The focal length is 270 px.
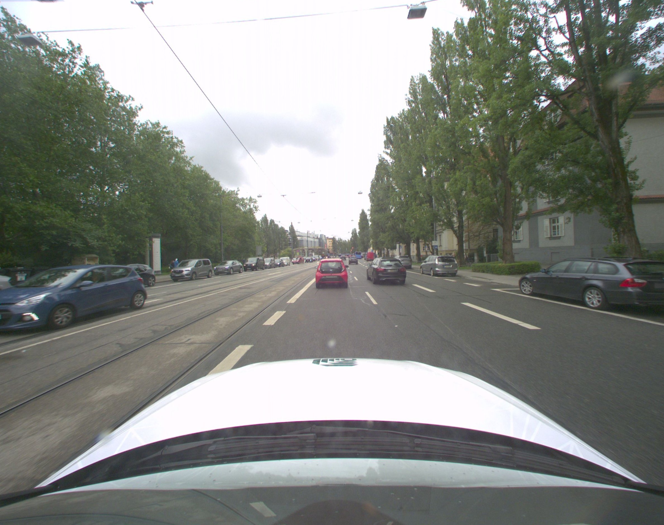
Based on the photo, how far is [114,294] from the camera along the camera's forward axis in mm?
7891

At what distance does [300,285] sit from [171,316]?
7.78 metres

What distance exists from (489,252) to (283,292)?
3419 centimetres

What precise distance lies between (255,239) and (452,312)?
224 feet

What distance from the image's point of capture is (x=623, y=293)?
6926 millimetres

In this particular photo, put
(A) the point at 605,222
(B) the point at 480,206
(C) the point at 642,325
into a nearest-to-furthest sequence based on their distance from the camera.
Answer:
(C) the point at 642,325, (A) the point at 605,222, (B) the point at 480,206

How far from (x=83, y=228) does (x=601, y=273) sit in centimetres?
3069

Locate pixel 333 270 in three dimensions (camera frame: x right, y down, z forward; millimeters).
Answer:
(60, 387, 13001)

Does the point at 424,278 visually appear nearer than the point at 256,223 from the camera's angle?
Yes

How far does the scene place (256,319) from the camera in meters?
6.73

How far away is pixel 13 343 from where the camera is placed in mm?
5345

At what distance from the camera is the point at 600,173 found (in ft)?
40.5

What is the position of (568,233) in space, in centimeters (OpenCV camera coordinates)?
(2020, -250, 2314)

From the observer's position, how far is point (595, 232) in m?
20.9

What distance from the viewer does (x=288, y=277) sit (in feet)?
70.6

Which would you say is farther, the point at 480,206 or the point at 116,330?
the point at 480,206

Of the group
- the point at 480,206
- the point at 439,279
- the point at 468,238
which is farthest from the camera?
the point at 468,238

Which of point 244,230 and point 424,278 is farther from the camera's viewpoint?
point 244,230

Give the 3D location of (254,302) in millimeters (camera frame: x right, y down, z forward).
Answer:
(-2689, 1350, 9404)

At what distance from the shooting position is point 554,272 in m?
9.19

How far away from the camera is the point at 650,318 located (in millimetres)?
6413

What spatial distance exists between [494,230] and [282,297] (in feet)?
142

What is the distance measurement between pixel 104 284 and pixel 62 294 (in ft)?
3.81
